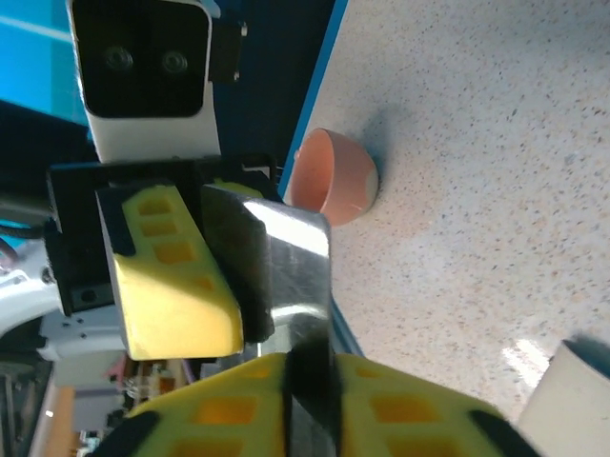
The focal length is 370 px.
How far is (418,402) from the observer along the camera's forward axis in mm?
69

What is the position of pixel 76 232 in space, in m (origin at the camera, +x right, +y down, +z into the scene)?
(-0.089, 0.000, 0.143)

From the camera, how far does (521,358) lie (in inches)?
10.61

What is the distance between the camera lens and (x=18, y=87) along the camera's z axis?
0.553 m

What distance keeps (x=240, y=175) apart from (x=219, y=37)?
0.169 ft

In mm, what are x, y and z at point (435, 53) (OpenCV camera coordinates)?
(134, -186, 386)

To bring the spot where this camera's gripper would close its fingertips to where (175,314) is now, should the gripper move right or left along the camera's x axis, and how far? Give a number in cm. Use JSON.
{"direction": "left", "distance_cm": 3.6}

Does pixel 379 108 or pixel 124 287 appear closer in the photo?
pixel 124 287

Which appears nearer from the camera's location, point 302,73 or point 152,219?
point 152,219

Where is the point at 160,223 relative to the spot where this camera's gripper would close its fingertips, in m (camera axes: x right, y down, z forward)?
(-0.047, -0.037, 0.023)

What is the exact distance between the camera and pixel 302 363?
0.283 ft

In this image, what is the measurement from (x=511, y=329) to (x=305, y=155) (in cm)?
30.5

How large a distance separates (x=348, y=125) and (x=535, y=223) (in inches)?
12.63

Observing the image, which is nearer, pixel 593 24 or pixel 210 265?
pixel 210 265

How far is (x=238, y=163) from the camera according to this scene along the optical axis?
0.154 metres

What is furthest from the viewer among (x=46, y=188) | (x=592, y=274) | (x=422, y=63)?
(x=422, y=63)

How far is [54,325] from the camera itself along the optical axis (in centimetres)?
41.2

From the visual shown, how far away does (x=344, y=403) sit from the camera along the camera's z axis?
0.217 feet

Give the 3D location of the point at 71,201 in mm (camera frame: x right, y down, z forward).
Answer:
(-87, -12, 137)

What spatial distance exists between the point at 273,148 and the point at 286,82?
12.9 centimetres

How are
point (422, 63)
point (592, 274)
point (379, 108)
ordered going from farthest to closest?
point (379, 108) → point (422, 63) → point (592, 274)

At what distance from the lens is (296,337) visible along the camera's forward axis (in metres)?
0.087

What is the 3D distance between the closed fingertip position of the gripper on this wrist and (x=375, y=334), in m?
0.352

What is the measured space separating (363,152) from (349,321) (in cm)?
21.2

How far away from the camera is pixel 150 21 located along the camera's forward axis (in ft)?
0.399

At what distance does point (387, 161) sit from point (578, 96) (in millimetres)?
209

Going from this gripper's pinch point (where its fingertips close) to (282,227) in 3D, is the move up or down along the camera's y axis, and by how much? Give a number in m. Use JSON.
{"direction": "up", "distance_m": 0.036}
